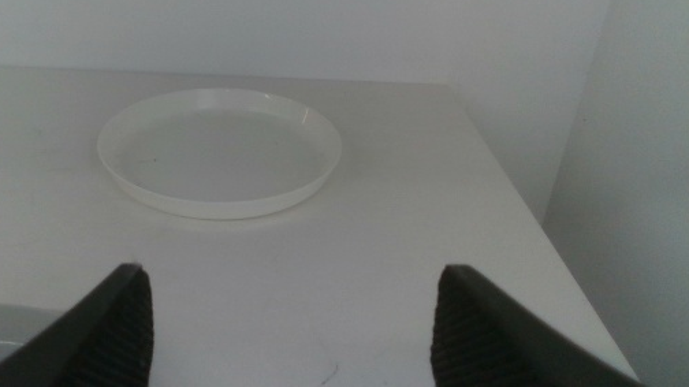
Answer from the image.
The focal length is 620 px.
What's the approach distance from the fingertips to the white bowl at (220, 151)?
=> about 14.3 in
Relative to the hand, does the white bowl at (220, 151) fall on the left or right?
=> left
